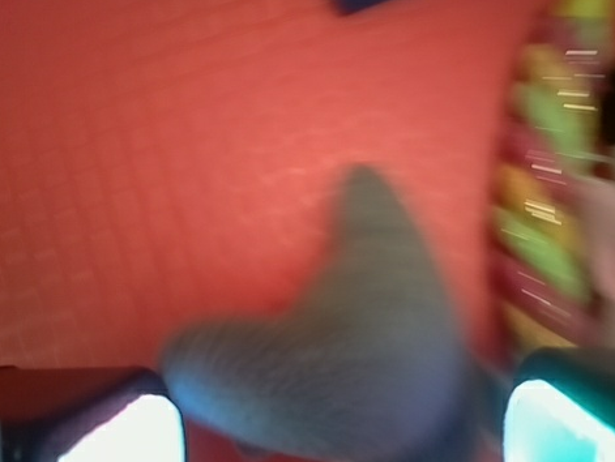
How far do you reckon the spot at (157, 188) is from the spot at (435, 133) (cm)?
8.0 cm.
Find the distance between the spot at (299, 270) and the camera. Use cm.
11.8 cm.
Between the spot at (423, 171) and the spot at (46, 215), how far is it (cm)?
10.8 cm.
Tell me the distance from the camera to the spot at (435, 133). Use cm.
12.0 cm.
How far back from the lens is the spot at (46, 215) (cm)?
12.2 cm.
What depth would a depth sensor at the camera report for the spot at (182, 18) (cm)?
12.5 cm.
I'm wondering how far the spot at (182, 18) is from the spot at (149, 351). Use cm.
9.5 cm.
